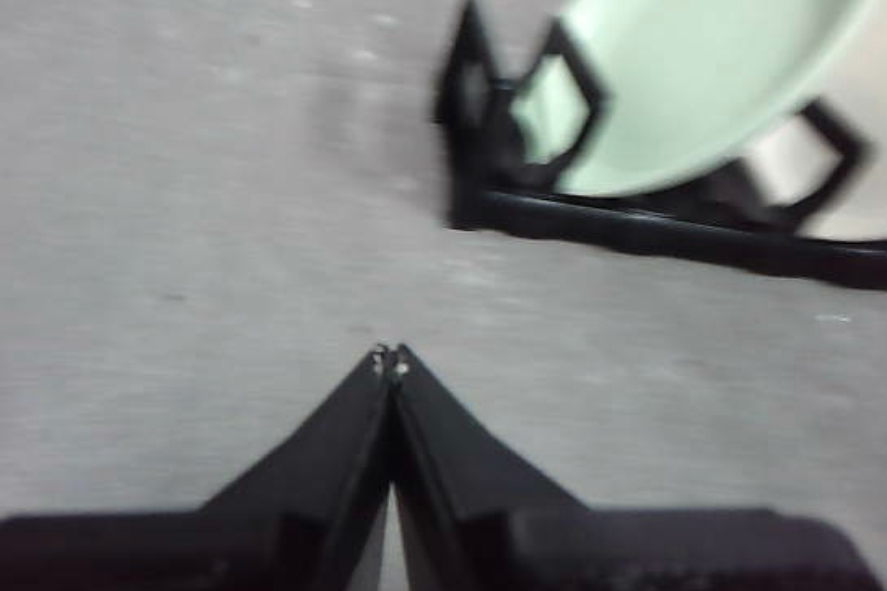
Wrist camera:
The forward distance from the fingertips along the approach axis to the green plate at (708, 31) is 27.7 cm.
To line the gripper up with the green plate at (708, 31), it needs to move 16.4 cm to the right.
Viewed through the wrist-mounted camera, the green plate at (708, 31) is displaced vertically from the gripper's boresight by 2.9 cm up.
